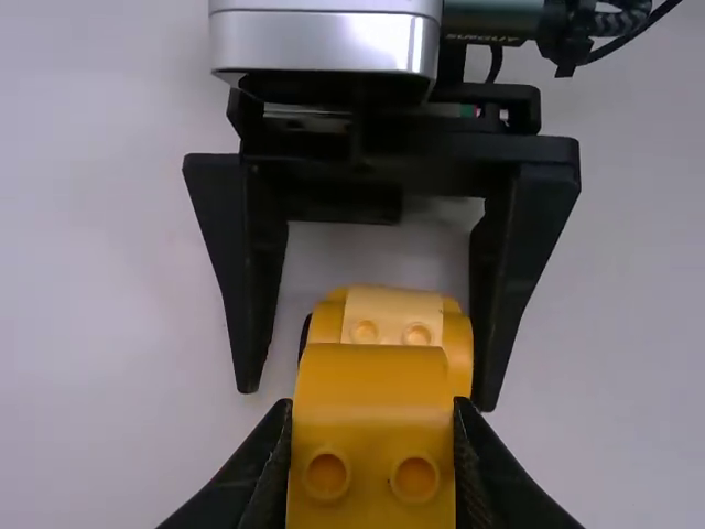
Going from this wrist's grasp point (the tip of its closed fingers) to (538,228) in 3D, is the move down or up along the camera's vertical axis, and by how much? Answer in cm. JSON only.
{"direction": "up", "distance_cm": 4.7}

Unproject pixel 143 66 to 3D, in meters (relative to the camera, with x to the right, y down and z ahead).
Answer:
(-0.125, -0.116, 0.245)

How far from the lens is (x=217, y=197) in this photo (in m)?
0.14

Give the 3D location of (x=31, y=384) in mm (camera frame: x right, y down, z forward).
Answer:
(-132, 46, 170)

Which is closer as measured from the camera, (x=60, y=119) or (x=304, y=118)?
(x=304, y=118)

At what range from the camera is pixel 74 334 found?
0.18 metres

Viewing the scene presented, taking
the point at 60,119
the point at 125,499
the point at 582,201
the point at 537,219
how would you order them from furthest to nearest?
1. the point at 60,119
2. the point at 582,201
3. the point at 125,499
4. the point at 537,219

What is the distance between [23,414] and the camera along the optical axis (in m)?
0.17

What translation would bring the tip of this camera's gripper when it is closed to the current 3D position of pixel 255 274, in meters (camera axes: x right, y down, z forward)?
(-0.036, -0.032, 0.048)

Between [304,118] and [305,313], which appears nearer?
[304,118]

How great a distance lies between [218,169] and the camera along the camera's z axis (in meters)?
0.13

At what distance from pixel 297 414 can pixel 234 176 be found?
3.16 inches

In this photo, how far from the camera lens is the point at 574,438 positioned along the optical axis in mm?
159

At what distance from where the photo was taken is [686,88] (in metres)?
0.23

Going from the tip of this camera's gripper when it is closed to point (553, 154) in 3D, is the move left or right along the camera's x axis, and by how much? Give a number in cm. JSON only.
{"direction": "right", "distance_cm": 5.7}

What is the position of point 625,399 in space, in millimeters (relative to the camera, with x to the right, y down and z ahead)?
(101, 50, 164)

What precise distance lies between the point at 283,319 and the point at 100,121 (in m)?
0.15

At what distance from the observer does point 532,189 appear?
0.421 ft

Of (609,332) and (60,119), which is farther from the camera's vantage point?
(60,119)

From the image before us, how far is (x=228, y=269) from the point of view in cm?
14.0

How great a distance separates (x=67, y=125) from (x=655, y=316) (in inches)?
11.81

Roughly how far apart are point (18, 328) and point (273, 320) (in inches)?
4.40

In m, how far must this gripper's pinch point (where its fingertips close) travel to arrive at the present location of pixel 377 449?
0.01

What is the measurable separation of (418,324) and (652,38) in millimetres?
248

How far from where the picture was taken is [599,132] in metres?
0.22

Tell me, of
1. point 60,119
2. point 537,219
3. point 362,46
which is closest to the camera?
point 362,46

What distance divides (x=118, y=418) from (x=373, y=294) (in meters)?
0.11
